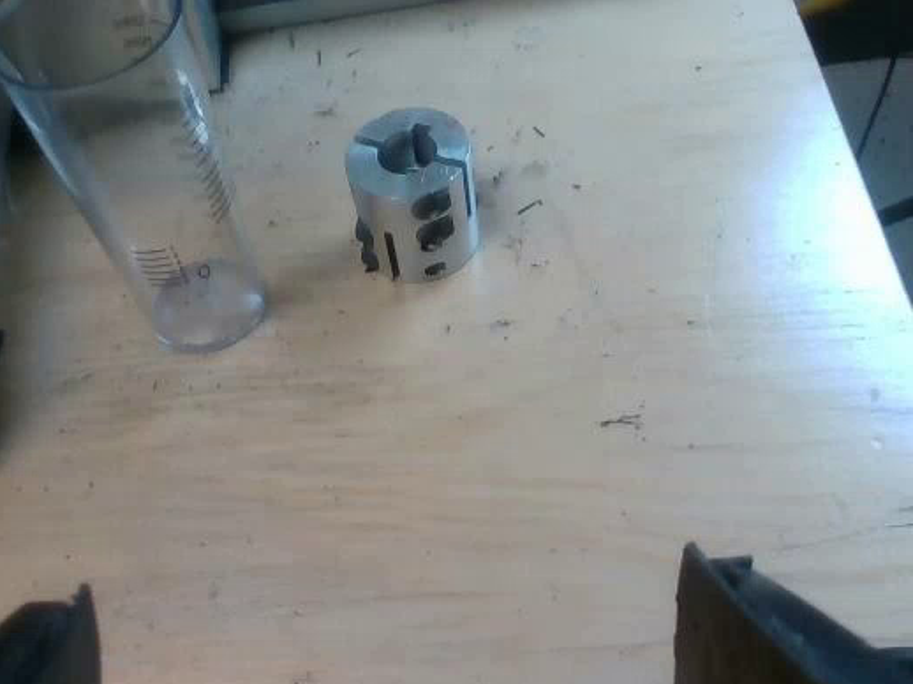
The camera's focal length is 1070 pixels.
Report the longest visible dimension of the slotted metal cylinder. 0.055 metres
What would you say the width of the slotted metal cylinder is? 0.038 metres
Estimate how far from the lens the slotted metal cylinder is. 0.330 metres
